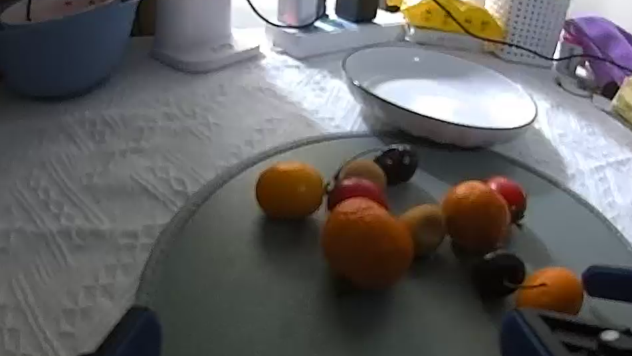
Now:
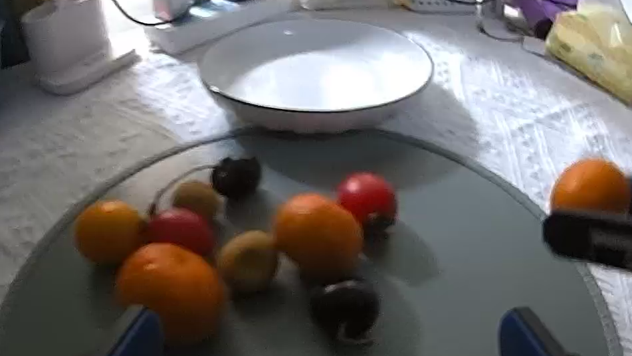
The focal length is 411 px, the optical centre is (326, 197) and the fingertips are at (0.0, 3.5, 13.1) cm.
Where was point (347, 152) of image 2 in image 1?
[470, 164]
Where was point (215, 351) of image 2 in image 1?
[388, 300]
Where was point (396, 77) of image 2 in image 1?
[510, 111]
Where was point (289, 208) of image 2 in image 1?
[458, 189]
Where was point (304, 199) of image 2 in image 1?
[468, 184]
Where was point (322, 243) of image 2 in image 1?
[487, 219]
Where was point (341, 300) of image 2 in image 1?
[504, 263]
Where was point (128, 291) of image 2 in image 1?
[336, 233]
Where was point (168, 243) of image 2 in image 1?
[370, 199]
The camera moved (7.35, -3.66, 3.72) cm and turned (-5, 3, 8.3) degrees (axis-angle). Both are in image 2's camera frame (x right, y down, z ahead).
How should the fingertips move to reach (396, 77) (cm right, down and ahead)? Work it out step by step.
In image 1: (510, 111)
Lens distortion: too large to triangulate
Estimated depth: about 31.1 cm
Right of the camera: about 5.5 cm
Down from the camera: about -9.4 cm
From the fingertips = (right, down, depth) - fingertips = (5.5, -9.4, 31.1) - (0.0, 3.5, 13.1) = (5.5, -12.9, 18.0) cm
Between the fingers? no
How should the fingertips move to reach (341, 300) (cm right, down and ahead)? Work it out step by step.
In image 1: (504, 263)
Lens distortion: too large to triangulate
Estimated depth: about 15.6 cm
Right of the camera = (x - centre x) * depth / focal length = (341 - 326) * 15.6 / 411 = 0.6 cm
Down from the camera = (y - centre y) * depth / focal length = (300 - 197) * 15.6 / 411 = 3.9 cm
From the fingertips = (right, down, depth) - fingertips = (0.6, 3.9, 15.6) - (0.0, 3.5, 13.1) = (0.6, 0.4, 2.5) cm
Between the fingers? no
